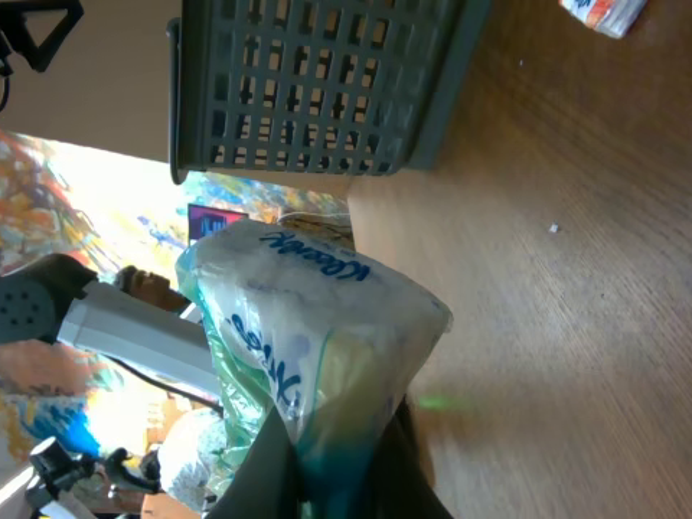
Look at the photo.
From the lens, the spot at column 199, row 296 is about 105 millimeters away.
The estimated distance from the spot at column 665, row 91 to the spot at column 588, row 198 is 65 millimeters.
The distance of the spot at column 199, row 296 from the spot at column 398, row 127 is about 424 millimeters.
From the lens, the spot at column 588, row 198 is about 279 millimeters away.
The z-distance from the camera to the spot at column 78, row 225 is 2652 millimeters.
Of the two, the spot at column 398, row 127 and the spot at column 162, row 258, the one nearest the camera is the spot at column 398, row 127.
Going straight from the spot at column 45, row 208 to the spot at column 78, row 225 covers 193 millimeters.
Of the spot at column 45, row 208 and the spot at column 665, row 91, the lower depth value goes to the spot at column 665, row 91.
